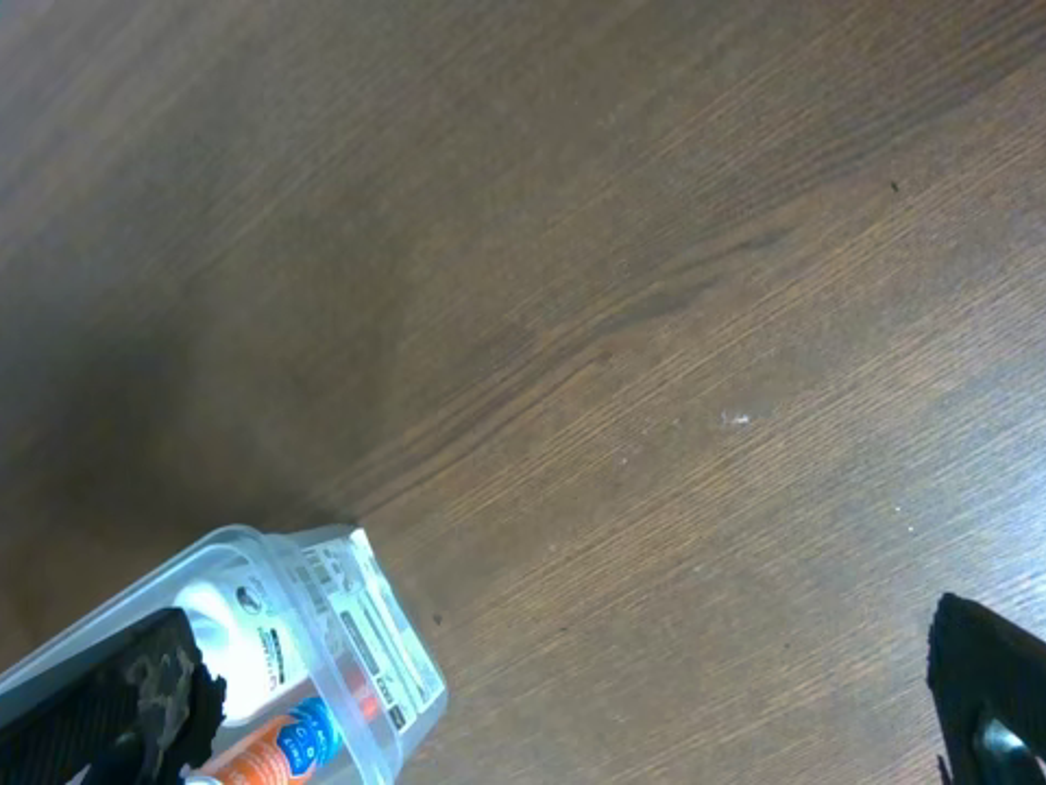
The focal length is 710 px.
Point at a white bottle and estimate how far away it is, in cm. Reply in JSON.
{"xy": [245, 639], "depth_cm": 28.7}
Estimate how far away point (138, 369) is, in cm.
41.9
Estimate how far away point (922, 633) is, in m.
0.308
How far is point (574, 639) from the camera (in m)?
0.347
